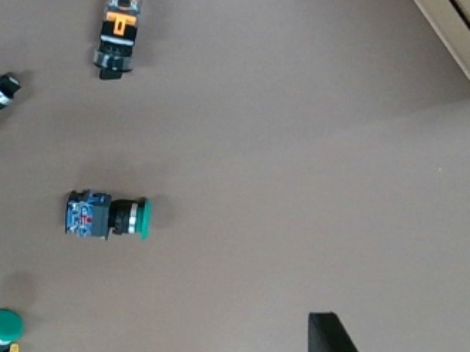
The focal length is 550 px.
gripper lateral delta to the green push buttons at [108, 217]: left by 2.2 inches
the green push buttons at [108, 217] along-axis distance ahead of gripper: 13.8 inches
